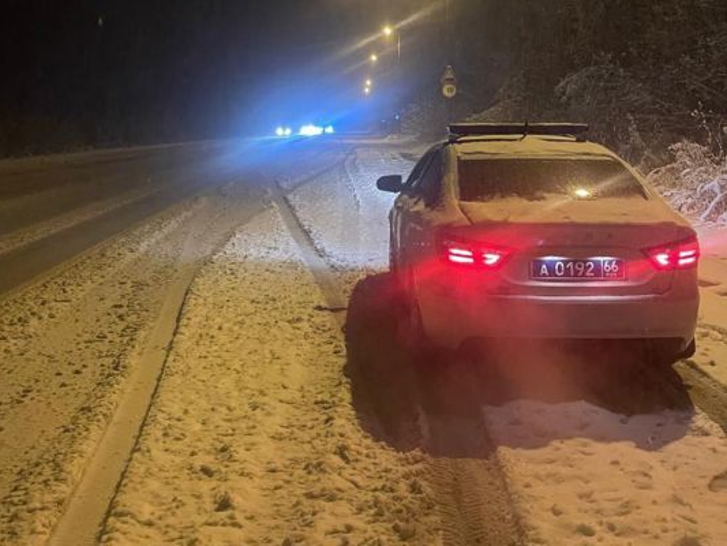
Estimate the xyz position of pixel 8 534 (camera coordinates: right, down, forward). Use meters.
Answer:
(-1.51, 1.11, 3.55)

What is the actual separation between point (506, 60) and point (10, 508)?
30.4 meters

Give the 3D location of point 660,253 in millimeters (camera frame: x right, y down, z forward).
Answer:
(1739, -116, 4838)

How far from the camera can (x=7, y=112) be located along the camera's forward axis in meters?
37.5

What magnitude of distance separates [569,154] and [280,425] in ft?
9.52

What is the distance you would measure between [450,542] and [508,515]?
1.14 ft

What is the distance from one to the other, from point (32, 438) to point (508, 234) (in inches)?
115

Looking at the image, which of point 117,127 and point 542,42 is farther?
point 117,127

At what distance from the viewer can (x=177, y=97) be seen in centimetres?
7947

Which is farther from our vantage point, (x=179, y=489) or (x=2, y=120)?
(x=2, y=120)

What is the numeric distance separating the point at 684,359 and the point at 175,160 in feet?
100

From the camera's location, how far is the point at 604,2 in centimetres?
1945

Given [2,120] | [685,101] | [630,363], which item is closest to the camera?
[630,363]

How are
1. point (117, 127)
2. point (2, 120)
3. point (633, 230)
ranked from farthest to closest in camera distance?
point (117, 127) → point (2, 120) → point (633, 230)

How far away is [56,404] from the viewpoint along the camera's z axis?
5.13 metres

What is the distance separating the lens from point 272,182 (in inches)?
880

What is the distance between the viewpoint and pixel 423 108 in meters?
47.0

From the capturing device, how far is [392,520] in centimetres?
362

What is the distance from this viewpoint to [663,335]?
4931 mm

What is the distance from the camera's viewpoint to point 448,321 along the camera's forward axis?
4.99 meters

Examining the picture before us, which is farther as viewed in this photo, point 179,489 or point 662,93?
point 662,93

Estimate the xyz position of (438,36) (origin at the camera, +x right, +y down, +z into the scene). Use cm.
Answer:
(424, -1338, 4692)

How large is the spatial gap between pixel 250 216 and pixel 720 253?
26.1 ft
